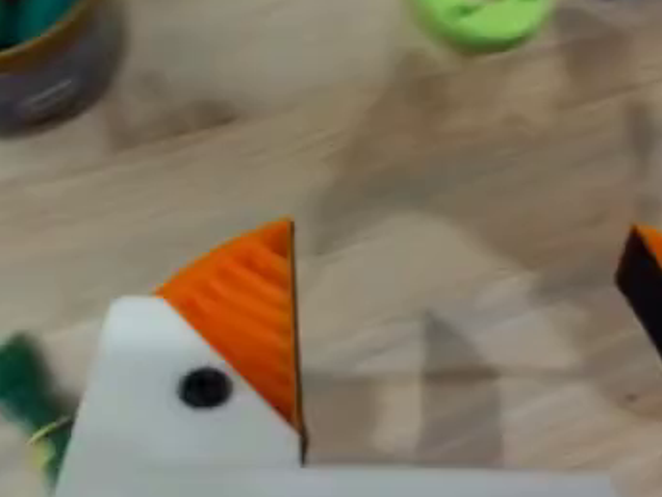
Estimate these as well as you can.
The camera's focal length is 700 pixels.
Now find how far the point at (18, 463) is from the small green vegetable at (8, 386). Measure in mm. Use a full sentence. In the real scene, the small green vegetable at (8, 386) and the point at (18, 463) are separated by 44 mm, point to point.
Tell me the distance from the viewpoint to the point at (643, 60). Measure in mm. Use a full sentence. The distance from the camera to the point at (643, 60) is 491 mm.
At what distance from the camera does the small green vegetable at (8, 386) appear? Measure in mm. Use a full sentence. The distance between the lens and the small green vegetable at (8, 386) is 346 mm.
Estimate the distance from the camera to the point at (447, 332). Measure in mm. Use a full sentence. The point at (447, 332) lies at roughly 416 mm from the camera.
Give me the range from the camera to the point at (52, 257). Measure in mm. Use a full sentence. The range from the camera to the point at (52, 257) is 382 mm.
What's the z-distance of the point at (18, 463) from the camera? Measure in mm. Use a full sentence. From where the picture was taken, the point at (18, 463) is about 360 mm away.
